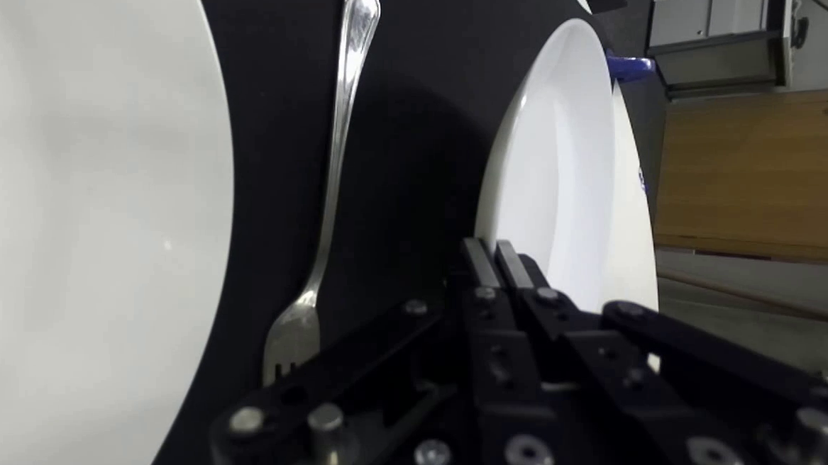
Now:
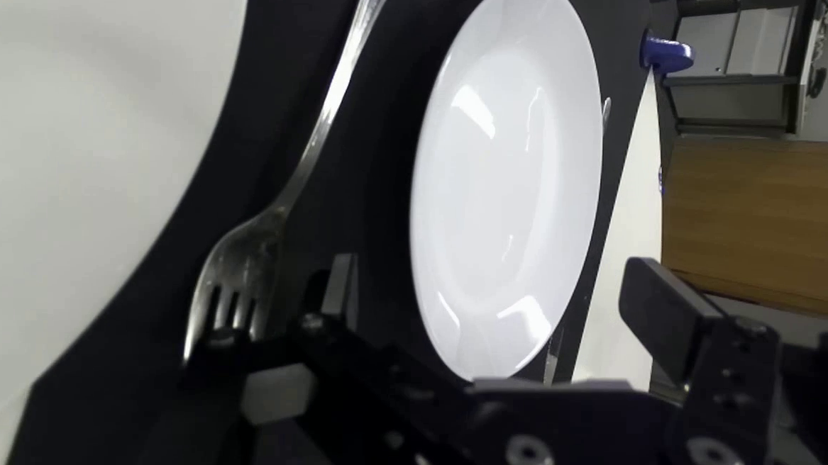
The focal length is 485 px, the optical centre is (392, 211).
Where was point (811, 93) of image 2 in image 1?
[795, 44]
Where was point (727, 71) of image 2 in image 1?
[709, 33]
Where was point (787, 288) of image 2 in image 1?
[797, 240]
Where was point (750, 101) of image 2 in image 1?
[735, 59]
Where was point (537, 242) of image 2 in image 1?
hidden
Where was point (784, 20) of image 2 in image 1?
out of view
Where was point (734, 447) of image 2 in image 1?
on the gripper
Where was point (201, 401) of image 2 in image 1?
on the gripper
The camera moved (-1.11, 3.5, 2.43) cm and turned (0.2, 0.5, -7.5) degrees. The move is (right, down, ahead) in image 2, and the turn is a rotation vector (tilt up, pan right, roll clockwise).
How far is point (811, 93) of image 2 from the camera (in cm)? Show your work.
Same point in image 1: (795, 44)
Lens distortion: small
Without the rotation = (795, 44) rotated by (-0.2, -0.5, 7.5) degrees = (806, 100)
Parallax in y = 100 − 93 = 7 px, too small to triangulate
Estimated depth ≈ 297.6 cm
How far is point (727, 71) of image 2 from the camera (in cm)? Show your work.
Same point in image 1: (709, 33)
Lens distortion: small
Without the rotation = (709, 33) rotated by (-0.2, -0.5, 7.5) degrees = (723, 78)
Parallax in y = 78 − 71 = 7 px, too small to triangulate
Estimated depth ≈ 282.7 cm
